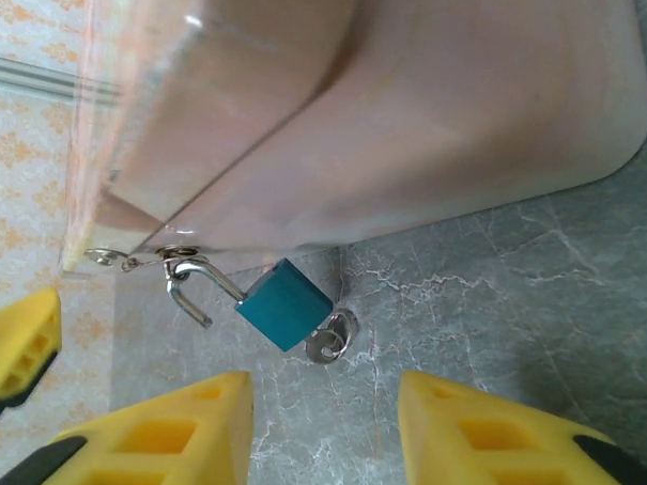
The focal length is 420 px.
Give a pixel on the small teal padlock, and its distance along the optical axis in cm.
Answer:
(286,304), 14.0 cm

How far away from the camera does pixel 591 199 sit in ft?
0.277

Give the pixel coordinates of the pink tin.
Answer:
[385, 109]

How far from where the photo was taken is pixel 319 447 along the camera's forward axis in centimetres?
16.1

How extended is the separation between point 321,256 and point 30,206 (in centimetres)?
67.5

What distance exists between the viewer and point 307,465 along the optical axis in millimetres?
167

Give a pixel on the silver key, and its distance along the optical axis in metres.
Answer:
(332, 337), 0.157 metres

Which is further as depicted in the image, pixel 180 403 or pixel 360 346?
pixel 360 346

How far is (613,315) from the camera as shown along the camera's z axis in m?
0.080

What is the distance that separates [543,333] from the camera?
0.091 meters

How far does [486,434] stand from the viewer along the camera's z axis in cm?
7.3

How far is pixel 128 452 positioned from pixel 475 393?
6.0cm

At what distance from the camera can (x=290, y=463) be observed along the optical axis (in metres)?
0.179

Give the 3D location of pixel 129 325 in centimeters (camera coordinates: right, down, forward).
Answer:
(-24.3, 10.4, 52.6)

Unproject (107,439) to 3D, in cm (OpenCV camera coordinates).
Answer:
(-3.4, 3.1, 6.5)

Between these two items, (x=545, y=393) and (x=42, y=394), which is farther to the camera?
(x=42, y=394)

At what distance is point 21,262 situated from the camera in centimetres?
64.0

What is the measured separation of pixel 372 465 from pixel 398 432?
0.018 metres

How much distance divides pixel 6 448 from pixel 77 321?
19.0 centimetres

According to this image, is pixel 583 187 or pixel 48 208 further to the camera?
pixel 48 208
